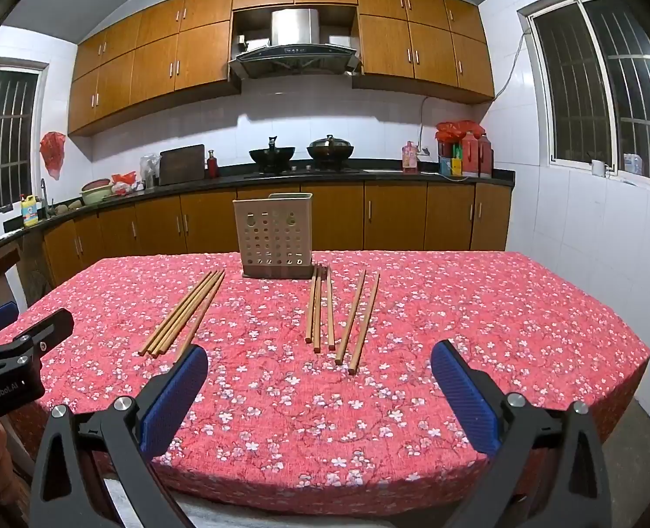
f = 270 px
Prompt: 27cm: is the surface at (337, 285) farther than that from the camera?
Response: Yes.

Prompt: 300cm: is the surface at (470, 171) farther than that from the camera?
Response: No.

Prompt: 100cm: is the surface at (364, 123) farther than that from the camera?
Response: Yes.

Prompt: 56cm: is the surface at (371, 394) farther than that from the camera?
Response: No.

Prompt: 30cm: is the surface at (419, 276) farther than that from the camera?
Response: Yes.

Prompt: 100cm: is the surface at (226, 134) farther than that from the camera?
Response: Yes.

